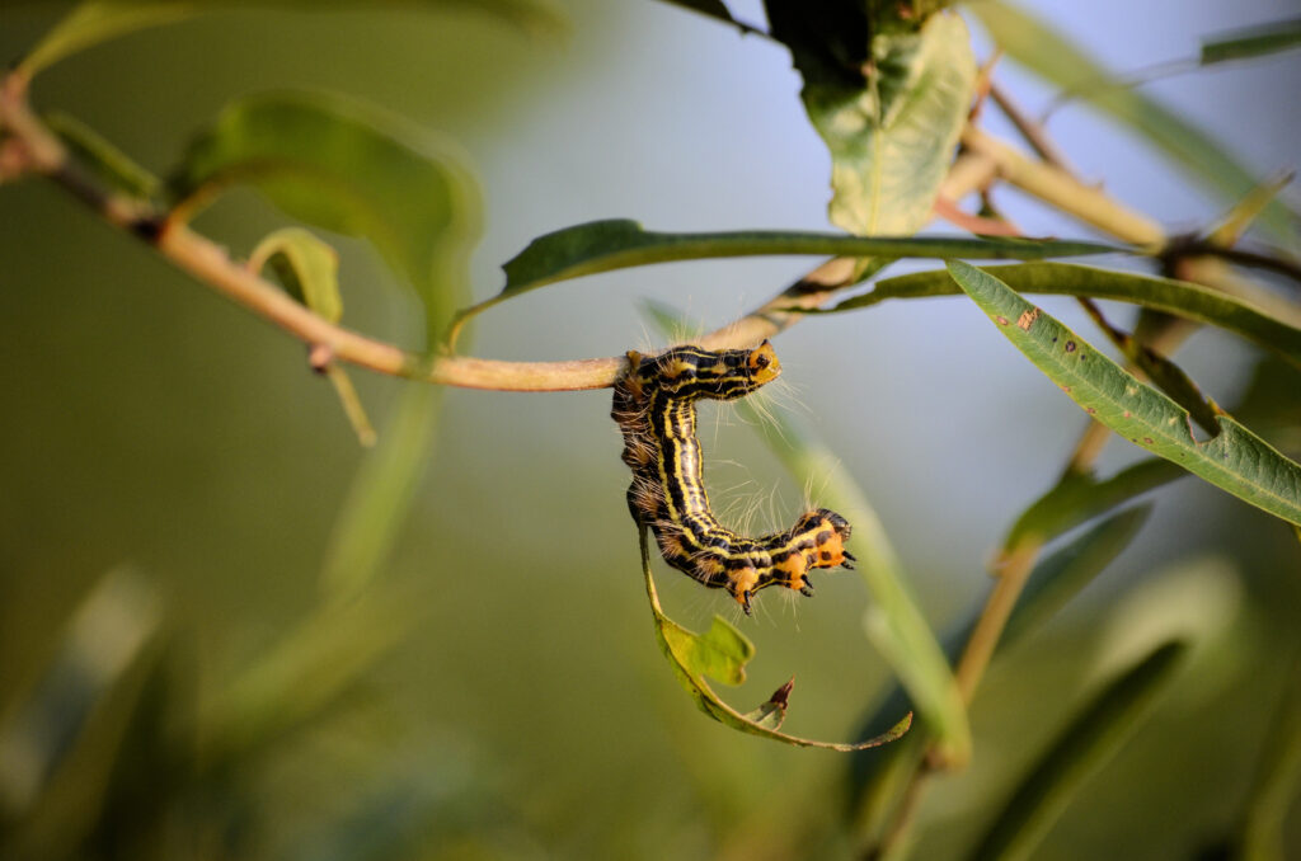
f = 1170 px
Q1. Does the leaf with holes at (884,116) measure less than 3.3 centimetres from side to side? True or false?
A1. true

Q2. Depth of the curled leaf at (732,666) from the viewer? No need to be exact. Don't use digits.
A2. nine centimetres

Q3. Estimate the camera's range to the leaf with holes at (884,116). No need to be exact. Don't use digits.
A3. ten centimetres

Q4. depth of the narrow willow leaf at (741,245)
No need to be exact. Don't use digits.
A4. eight centimetres

